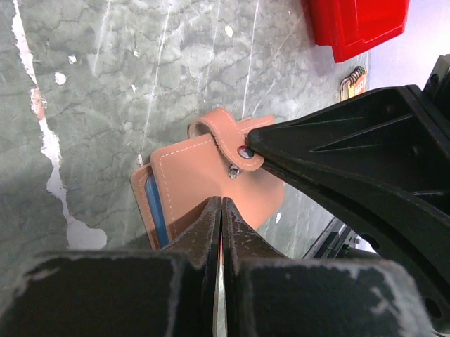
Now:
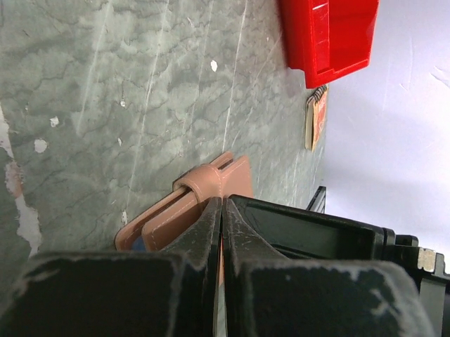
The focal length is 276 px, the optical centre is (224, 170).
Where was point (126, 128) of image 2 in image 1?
[139, 76]
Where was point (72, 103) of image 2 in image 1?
[88, 45]
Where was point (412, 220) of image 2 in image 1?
out of view
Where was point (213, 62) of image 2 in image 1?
[228, 27]
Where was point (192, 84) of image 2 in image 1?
[206, 46]
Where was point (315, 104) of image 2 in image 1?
[350, 86]
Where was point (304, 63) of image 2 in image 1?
[331, 36]
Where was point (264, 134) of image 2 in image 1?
[290, 109]
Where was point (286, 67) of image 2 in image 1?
[313, 44]
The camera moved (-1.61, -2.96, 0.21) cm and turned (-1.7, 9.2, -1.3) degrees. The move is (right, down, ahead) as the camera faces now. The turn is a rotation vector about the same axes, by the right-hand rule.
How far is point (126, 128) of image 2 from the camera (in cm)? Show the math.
In image 1: (139, 76)
Lens distortion: small
With the camera's turn undone = (139, 76) rotated by (1.7, -9.2, 1.3) degrees = (89, 58)
Disparity in y = 58 − 128 = -70 px
Pixels from centre = 58 − 170 = -112 px
Depth = (focal length × move down − pixels from centre × move ahead) / disparity = (276 × (-2.96) − (-112) × 0.21) / (-70) = (-816.96 − (-23.52)) / (-70) = -793.44 / (-70) = 11.3 cm
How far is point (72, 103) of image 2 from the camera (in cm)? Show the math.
In image 1: (88, 45)
Lens distortion: small
With the camera's turn undone = (88, 45) rotated by (1.7, -9.2, 1.3) degrees = (28, 18)
Disparity in y = 18 − 103 = -85 px
Pixels from centre = 18 − 170 = -152 px
Depth = (focal length × move down − pixels from centre × move ahead) / disparity = (276 × (-2.96) − (-152) × 0.21) / (-85) = (-816.96 − (-31.92)) / (-85) = -785.04 / (-85) = 9.2 cm
